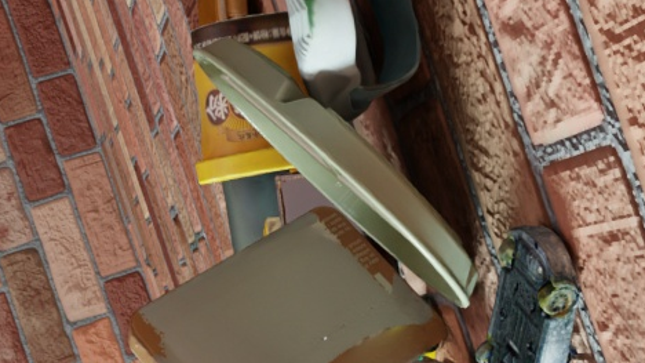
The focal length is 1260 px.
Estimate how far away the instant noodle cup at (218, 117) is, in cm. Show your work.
Opposite edges: (249, 14), (252, 176)
Physical size: about 12.1 cm
Size in the image = sqrt((252 - 249)^2 + (176 - 14)^2) = 162 px
Depth = focal length * physical size / size in the image = 1260 * 12.1 / 162 = 94.1 cm
